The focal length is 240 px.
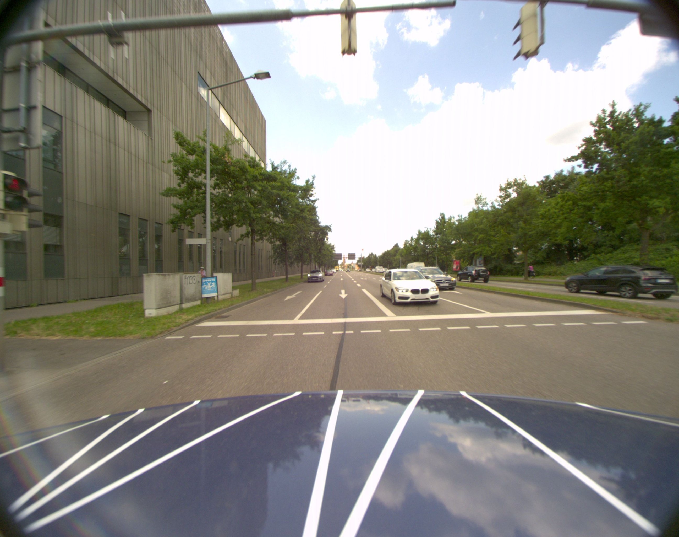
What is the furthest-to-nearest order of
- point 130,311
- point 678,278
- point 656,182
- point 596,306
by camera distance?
point 656,182 → point 678,278 → point 130,311 → point 596,306

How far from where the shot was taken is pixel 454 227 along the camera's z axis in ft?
115

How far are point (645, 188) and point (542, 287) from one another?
7.92 metres

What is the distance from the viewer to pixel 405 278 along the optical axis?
12.2m

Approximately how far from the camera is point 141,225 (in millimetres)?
15193

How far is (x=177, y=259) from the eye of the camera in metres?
18.3

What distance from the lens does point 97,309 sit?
8.95m

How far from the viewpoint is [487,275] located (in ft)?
75.0

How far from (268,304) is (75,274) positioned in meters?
9.29

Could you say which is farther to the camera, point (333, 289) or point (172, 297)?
point (333, 289)

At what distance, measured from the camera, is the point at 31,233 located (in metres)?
4.05

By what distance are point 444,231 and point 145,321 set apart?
44.8m

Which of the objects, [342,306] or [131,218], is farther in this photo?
[131,218]

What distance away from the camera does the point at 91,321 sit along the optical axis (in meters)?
7.33

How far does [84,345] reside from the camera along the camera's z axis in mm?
5562

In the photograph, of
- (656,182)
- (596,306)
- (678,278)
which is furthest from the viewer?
(656,182)

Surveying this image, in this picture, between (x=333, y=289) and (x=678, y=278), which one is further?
(x=333, y=289)

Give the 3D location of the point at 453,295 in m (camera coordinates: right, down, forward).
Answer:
(5.99, 1.27, 12.70)

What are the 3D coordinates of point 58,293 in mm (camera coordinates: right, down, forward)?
(-12649, 1014, 10688)

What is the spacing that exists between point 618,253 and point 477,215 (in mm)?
14943

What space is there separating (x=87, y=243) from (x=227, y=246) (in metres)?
14.6

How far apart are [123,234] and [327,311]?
13.6 metres

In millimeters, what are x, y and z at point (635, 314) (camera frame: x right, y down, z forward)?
(8158, 1194, 6608)
